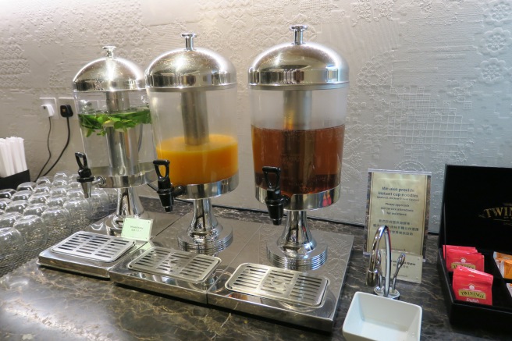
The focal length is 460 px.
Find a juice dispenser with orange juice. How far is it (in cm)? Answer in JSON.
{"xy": [195, 136], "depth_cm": 102.9}
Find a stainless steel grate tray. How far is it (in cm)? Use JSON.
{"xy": [278, 284], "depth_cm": 95.3}
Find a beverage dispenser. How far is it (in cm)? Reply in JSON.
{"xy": [298, 140], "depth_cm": 91.6}
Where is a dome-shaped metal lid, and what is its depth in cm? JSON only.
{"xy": [298, 66], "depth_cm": 86.6}
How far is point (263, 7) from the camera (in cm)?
120.3
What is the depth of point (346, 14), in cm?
113.3
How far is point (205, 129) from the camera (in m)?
1.039
